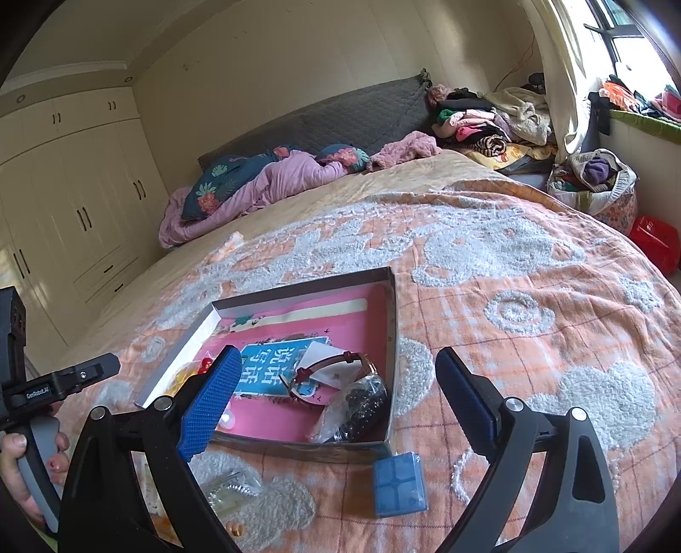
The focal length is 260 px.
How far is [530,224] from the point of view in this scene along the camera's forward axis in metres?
0.343

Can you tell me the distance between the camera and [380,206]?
2.290ft

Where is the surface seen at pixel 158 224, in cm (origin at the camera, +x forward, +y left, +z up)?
(229.0, 193.3, 59.6)

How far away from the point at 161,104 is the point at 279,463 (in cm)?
333.5

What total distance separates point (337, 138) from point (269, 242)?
1456 mm

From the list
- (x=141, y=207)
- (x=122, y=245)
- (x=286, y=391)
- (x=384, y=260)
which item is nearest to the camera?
(x=286, y=391)

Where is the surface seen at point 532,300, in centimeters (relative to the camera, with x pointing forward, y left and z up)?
(22.3, -20.7, -2.2)

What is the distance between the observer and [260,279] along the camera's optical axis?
518mm

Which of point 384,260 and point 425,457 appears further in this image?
point 384,260

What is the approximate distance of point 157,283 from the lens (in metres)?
0.884

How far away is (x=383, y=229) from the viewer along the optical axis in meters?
0.546

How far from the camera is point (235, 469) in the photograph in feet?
0.583

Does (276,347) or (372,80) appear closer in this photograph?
(276,347)

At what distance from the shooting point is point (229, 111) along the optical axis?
1.945m

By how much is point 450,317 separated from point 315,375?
0.491ft

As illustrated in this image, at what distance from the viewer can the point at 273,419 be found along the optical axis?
216 mm

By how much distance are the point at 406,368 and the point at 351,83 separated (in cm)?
225.6
